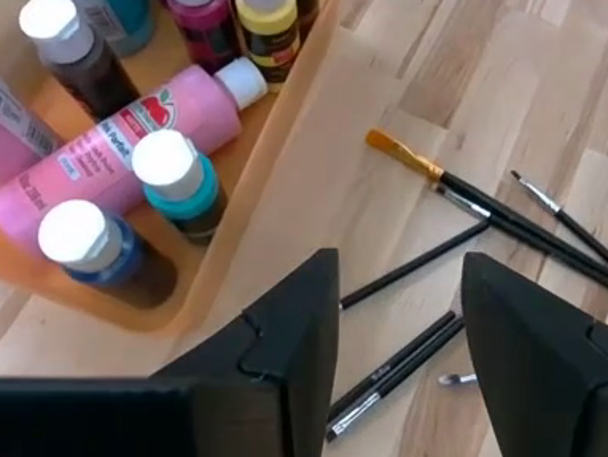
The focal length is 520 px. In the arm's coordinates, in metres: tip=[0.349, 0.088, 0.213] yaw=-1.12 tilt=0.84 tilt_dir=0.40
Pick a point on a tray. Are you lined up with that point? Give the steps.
Tray: at (293, 91)
Where the gripper would land if lowered vertically: (355, 397)
Gap right in the picture ≈ -0.039 m
Gap up in the picture ≈ 0.162 m
Picture right, in the arm's axes = (cos(yaw), sin(yaw)) = (cos(-1.12), sin(-1.12)) = (0.436, -0.900)
Picture up, in the arm's axes = (-sin(yaw), cos(yaw)) = (0.900, 0.436)
Move = gap right * picture right + gap up * picture up = -0.039 * (0.436, -0.900) + 0.162 * (0.900, 0.436) = (0.129, 0.106) m
Target = tip + move = (0.349, 0.088) + (0.129, 0.106) = (0.478, 0.194) m
Length of the move = sqrt(0.129^2 + 0.106^2) = 0.167 m
Lined up (within 0.02 m)? 0.167 >= 0.02, so no
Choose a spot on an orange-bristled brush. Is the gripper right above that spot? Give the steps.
Orange-bristled brush: at (479, 206)
Where the gripper would land if lowered vertically: (355, 397)
Gap right in the picture ≈ 0.078 m
Gap up in the picture ≈ 0.111 m
Picture right, in the arm's axes = (cos(yaw), sin(yaw)) = (cos(-1.12), sin(-1.12)) = (0.436, -0.900)
Picture up, in the arm's axes = (-sin(yaw), cos(yaw)) = (0.900, 0.436)
Move = gap right * picture right + gap up * picture up = 0.078 * (0.436, -0.900) + 0.111 * (0.900, 0.436) = (0.134, -0.022) m
Target = tip + move = (0.349, 0.088) + (0.134, -0.022) = (0.483, 0.066) m
Length of the move = sqrt(0.134^2 + (-0.022)^2) = 0.136 m
Lined up (within 0.02 m)? 0.136 >= 0.02, so no
